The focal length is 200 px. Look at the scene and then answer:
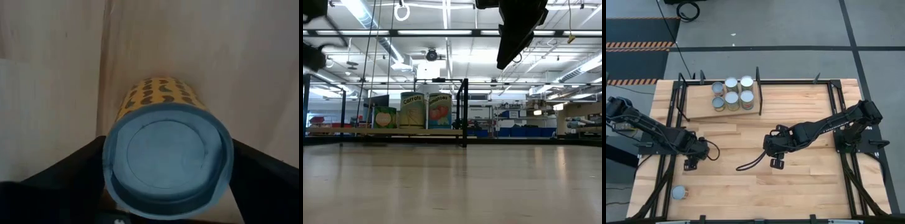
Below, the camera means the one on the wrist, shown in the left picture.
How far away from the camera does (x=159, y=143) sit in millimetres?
97

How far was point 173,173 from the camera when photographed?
102 mm

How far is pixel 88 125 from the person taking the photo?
6.24 inches

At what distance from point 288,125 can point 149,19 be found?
0.14 meters

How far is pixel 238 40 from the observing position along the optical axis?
0.14 m

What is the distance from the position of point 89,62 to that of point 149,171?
0.282 ft

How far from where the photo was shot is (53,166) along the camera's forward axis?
0.233 feet

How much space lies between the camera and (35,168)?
0.17 m

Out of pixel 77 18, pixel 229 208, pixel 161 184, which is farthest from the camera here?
pixel 229 208

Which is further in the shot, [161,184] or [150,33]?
[150,33]

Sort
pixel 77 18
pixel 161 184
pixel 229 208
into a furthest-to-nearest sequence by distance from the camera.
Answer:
pixel 229 208, pixel 77 18, pixel 161 184

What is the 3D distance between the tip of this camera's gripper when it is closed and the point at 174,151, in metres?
0.01

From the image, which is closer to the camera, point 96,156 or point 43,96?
point 96,156

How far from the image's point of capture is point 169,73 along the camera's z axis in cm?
14.5

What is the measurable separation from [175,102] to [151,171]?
0.04 metres

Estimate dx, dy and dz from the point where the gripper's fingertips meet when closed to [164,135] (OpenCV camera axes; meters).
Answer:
(-0.004, -0.009, -0.013)

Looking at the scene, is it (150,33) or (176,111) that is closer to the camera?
(176,111)

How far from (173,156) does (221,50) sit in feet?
0.28

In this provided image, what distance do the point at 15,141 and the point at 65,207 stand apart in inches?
5.20

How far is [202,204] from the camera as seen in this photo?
9.8cm

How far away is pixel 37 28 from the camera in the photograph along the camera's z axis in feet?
0.43

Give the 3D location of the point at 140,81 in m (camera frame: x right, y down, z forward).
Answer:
(-0.007, -0.022, 0.146)

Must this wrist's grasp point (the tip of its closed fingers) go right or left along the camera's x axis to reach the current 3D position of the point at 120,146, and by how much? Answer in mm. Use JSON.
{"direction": "left", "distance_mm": 25}

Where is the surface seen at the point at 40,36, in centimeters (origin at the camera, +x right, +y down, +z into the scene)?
(-7.2, -5.0, 13.4)

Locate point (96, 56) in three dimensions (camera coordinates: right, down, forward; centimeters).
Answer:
(-3.6, -3.8, 13.9)

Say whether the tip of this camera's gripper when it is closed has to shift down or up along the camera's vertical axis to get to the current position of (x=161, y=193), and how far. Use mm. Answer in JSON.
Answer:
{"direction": "down", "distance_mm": 23}

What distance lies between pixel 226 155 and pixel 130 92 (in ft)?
0.23
